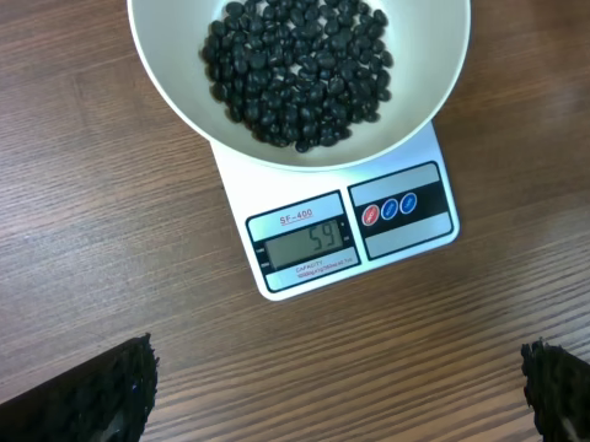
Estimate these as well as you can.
**Question:** Tell me the horizontal and vertical moves to align the end effector with the white bowl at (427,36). [millimeters]
**Answer:** right 46, up 67

**Question:** Is the fingertip distance to the white scale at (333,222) shorter than 90 mm?
**Answer:** no

**Question:** Horizontal alignment with the display requires moving which way, left or right?
**Answer:** left

**Question:** how far is the white bowl in front of gripper along the direction its pointing
[millimeters] Number only.
**Answer:** 192

